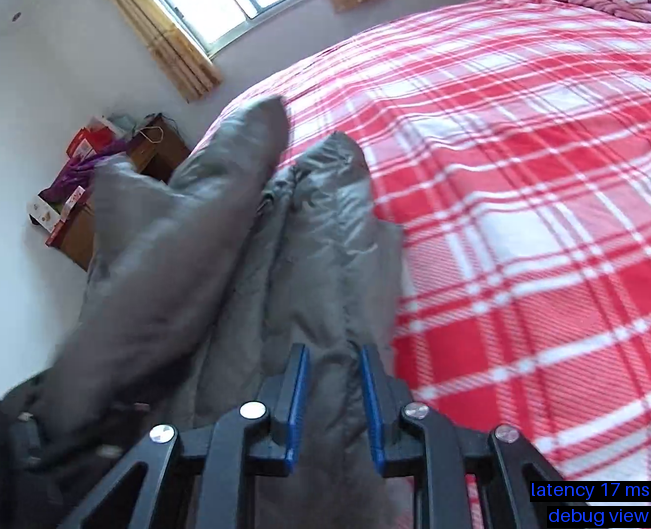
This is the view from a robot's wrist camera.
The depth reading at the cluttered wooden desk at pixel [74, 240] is 56.1 inches.
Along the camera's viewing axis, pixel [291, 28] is 64.6 inches out.
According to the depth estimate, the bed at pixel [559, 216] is 5.9 inches from the camera.
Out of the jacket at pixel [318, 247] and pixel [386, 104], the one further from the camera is pixel [386, 104].
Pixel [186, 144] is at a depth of 88.7 inches.
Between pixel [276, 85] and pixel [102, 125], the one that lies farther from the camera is pixel [102, 125].
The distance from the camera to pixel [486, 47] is 13.6 inches.
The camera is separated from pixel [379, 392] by 3.1 inches.
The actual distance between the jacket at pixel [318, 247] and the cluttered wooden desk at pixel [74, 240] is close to 79.4 inches.
